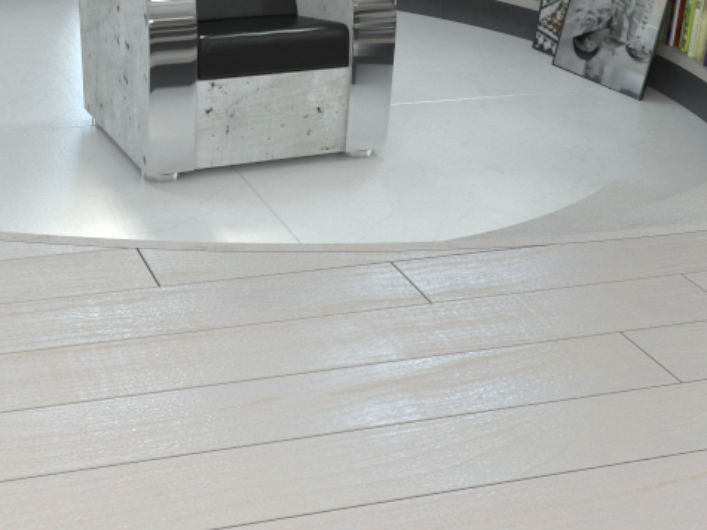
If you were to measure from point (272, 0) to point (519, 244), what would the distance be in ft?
8.18

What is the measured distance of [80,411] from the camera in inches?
58.7

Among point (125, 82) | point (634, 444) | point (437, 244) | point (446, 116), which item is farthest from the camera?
point (446, 116)

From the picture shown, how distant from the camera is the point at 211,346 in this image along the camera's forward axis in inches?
65.1

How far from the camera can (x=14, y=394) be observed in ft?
4.96

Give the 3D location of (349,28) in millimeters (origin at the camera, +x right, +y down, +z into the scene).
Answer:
(-10, -726, 4037)

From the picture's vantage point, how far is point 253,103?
3.96 metres

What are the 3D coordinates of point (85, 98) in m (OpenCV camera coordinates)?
(-0.90, -0.56, 4.35)

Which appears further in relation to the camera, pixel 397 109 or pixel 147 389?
pixel 397 109

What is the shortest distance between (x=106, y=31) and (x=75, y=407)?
2.74m

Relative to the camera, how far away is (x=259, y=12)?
4.29 meters

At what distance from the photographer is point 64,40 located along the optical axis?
206 inches

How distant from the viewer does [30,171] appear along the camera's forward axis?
394 centimetres

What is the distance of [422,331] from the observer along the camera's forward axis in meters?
1.74

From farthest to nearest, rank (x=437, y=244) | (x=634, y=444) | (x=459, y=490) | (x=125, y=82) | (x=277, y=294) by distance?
(x=125, y=82)
(x=437, y=244)
(x=277, y=294)
(x=634, y=444)
(x=459, y=490)

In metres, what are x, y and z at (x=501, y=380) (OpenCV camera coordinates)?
(0.18, 0.14, 1.64)

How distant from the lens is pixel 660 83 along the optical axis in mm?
5097

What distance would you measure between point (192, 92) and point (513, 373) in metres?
2.36

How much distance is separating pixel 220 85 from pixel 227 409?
2464 mm

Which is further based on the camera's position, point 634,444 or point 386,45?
point 386,45

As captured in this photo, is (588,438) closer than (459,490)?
No

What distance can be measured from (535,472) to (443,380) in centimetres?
20

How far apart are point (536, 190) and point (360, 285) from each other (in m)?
2.34
